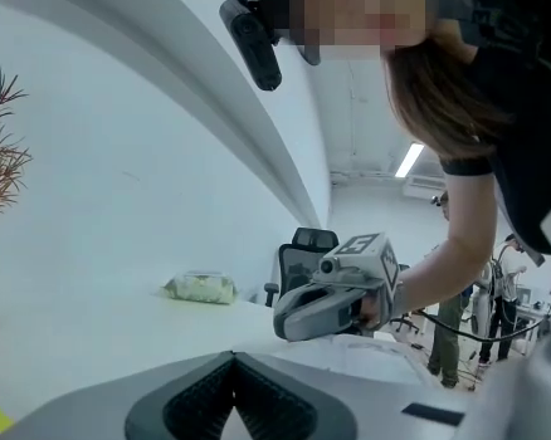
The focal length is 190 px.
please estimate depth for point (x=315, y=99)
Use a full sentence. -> The camera is separated from point (x=315, y=99) by 242.9 cm.
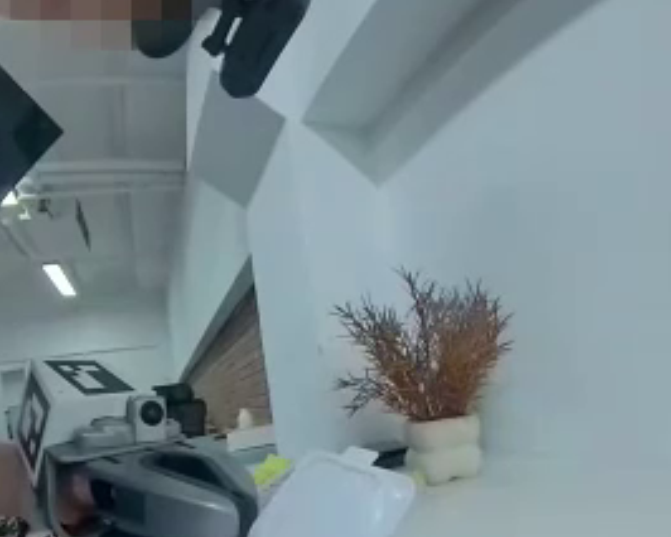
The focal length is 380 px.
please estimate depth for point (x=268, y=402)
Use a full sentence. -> The camera is separated from point (x=268, y=402) by 181.2 cm.
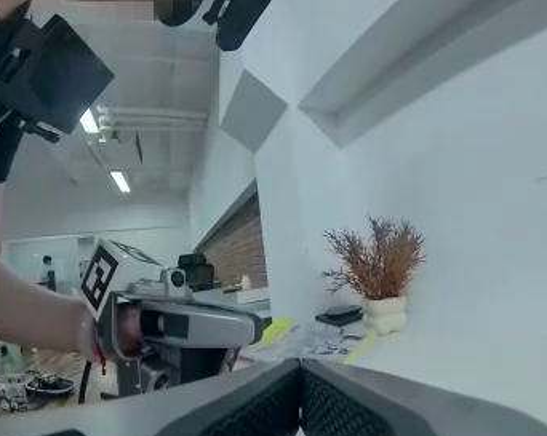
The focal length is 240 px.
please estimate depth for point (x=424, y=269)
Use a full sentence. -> The camera is separated from point (x=424, y=269) by 54.6 cm.
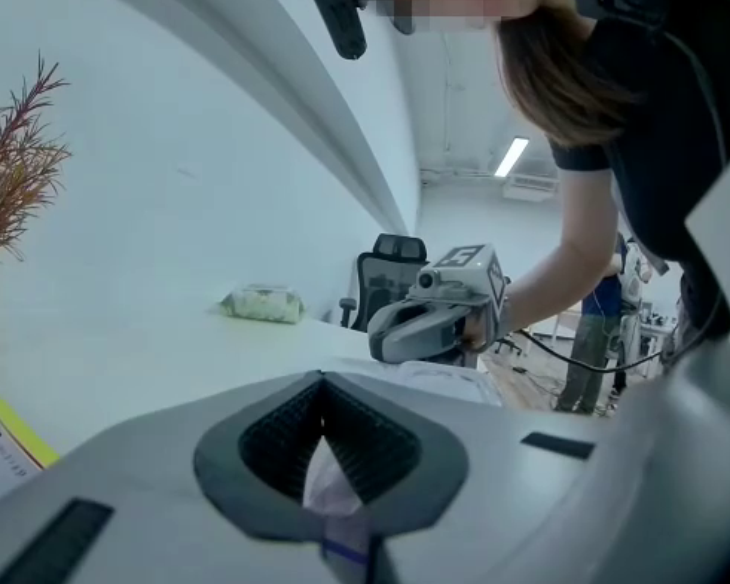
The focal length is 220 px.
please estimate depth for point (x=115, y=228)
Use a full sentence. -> The camera is separated from point (x=115, y=228) by 22.6 cm.
